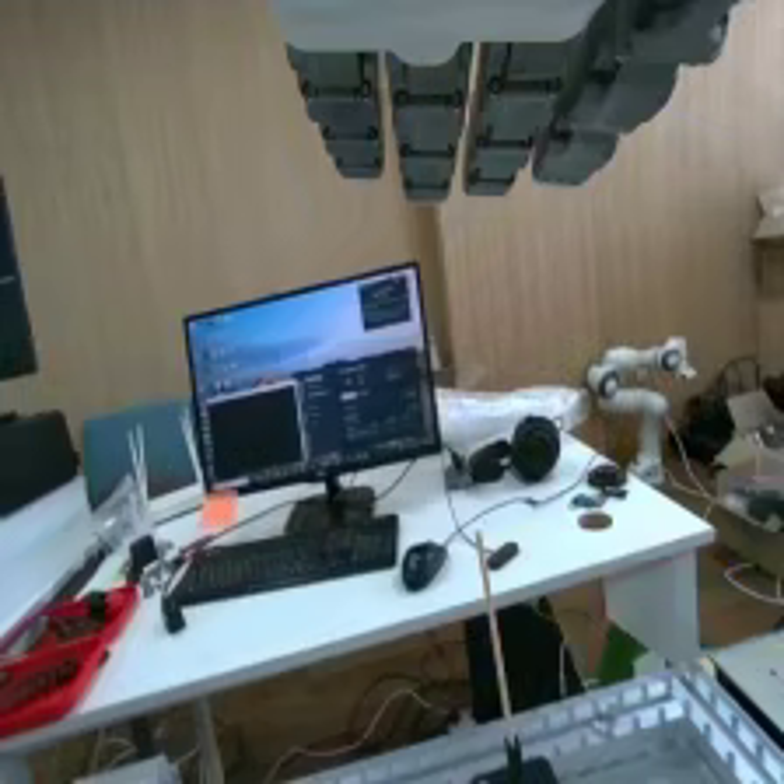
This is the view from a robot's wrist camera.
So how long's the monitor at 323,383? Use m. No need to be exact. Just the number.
0.53
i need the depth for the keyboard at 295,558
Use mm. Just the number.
926
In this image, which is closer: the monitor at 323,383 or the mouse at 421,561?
mouse
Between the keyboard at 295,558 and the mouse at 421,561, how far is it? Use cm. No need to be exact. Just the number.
27
